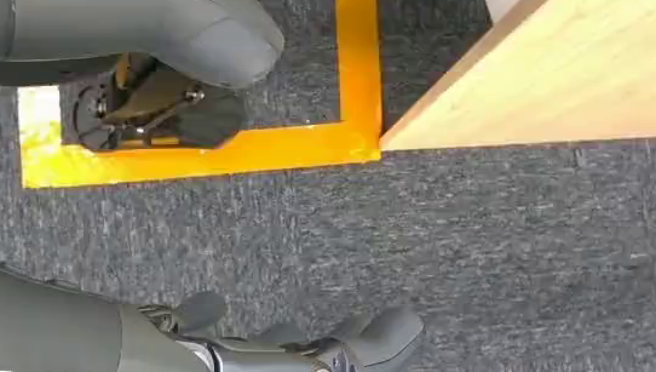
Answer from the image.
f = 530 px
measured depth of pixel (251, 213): 756mm
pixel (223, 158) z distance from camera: 761mm
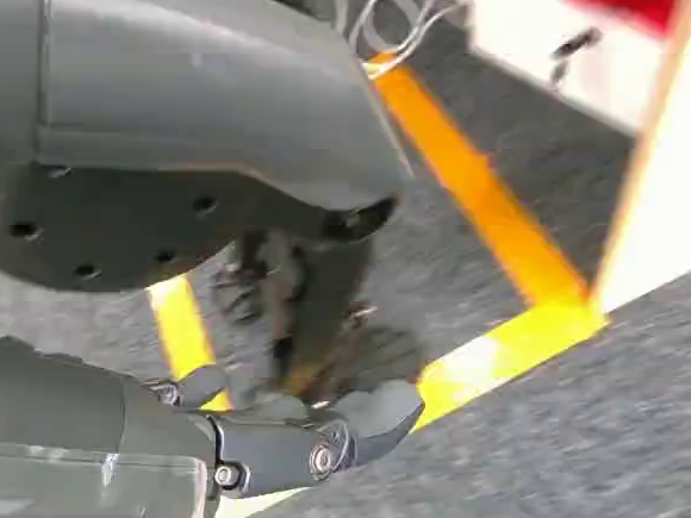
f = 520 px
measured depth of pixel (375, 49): 910mm
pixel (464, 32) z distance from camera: 899mm
